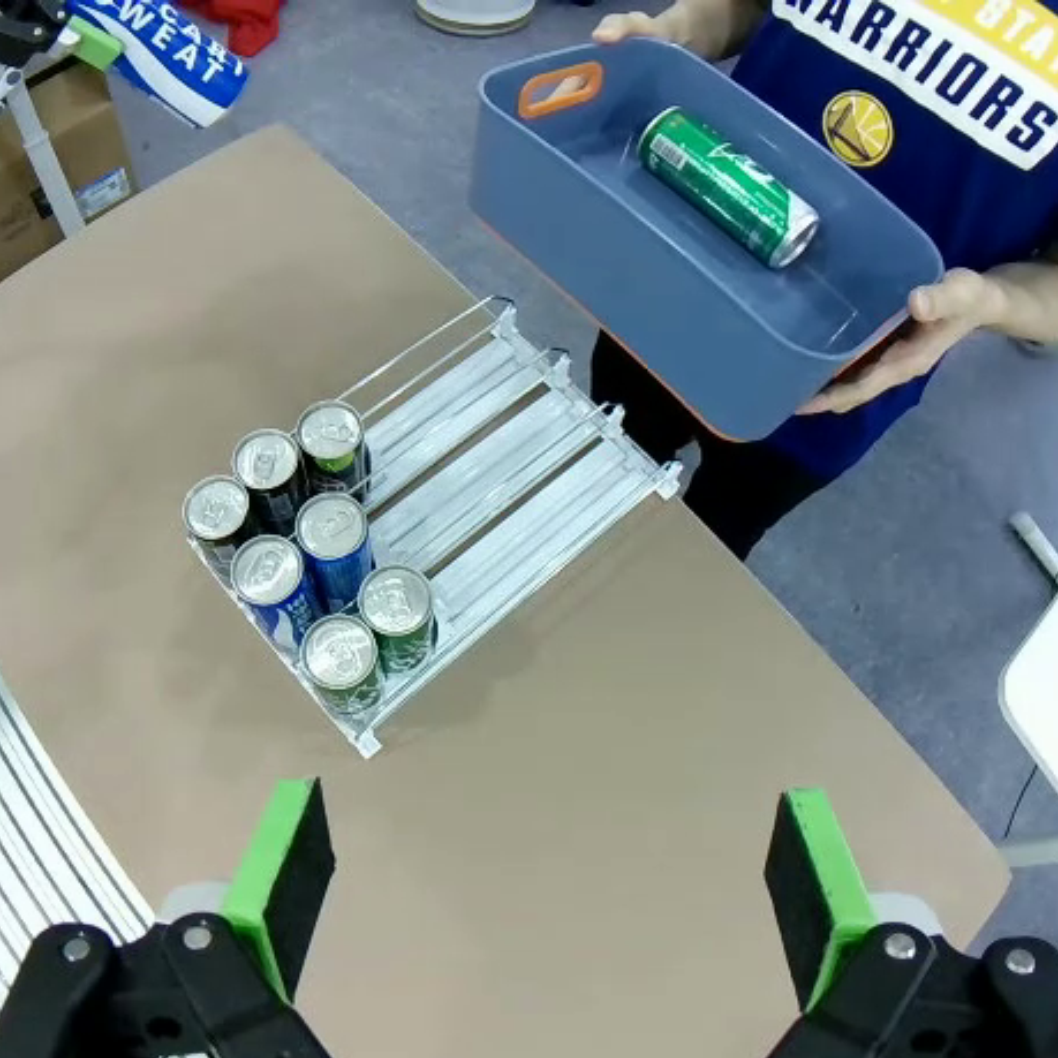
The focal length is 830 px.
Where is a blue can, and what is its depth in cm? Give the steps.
Position in the image: (330, 519)
Edge pixels: (308, 561), (366, 540)
Span in pixels = √((366 - 308)² + (561 - 540)²) = 62 px
True span ≈ 4.4 cm
Depth = focal length · true span / span in pixels = 830 · 4.4 / 62 = 58.9 cm
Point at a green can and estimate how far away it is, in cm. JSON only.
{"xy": [683, 150], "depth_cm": 51.4}
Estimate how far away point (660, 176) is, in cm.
54.4
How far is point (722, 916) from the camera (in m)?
0.644
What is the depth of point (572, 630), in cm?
71.5
